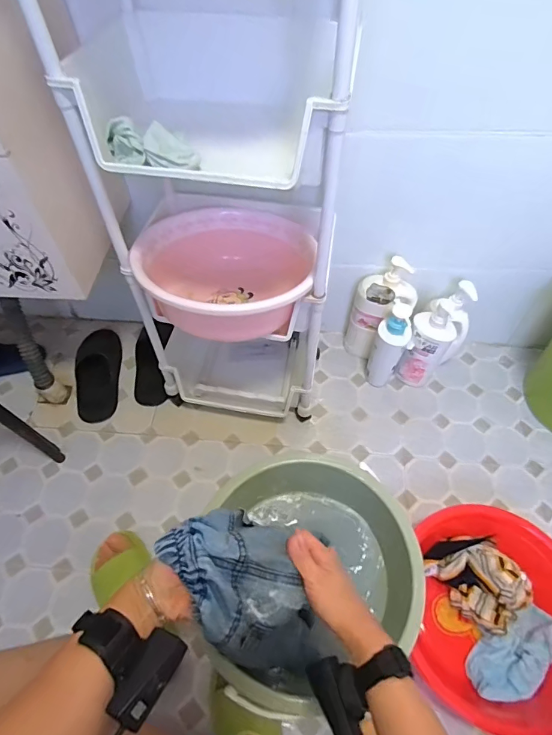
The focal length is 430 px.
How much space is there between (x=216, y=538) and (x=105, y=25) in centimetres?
68.1

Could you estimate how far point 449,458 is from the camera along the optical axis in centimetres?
96.7

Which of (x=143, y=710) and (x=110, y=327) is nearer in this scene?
(x=143, y=710)

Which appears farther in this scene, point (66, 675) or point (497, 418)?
point (497, 418)

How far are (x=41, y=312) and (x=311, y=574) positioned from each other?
1.023 meters

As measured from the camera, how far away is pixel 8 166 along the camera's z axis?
52.1 centimetres

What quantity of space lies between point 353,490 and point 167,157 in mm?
583

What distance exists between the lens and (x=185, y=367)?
3.485ft

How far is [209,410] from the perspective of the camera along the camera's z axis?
41.82 inches

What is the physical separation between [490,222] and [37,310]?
1.142 metres

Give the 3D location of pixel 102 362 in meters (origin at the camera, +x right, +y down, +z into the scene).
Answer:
(-0.432, -0.013, 1.060)

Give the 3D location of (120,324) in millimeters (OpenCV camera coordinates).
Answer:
(-414, -114, 1132)

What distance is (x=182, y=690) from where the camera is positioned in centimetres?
73.9

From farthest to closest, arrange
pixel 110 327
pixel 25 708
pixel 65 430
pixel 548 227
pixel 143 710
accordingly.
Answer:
1. pixel 110 327
2. pixel 65 430
3. pixel 548 227
4. pixel 143 710
5. pixel 25 708

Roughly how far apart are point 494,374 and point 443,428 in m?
0.227

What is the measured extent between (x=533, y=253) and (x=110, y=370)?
1.019m

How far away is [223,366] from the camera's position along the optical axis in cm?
107.8

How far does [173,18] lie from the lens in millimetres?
601

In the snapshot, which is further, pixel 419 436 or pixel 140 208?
pixel 419 436

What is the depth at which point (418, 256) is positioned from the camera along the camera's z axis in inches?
41.60

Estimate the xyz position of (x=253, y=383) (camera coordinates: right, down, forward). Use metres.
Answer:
(-0.057, 0.042, 1.082)

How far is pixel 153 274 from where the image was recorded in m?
0.749

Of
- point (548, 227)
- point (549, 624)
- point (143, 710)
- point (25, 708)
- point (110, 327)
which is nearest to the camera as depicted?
point (25, 708)
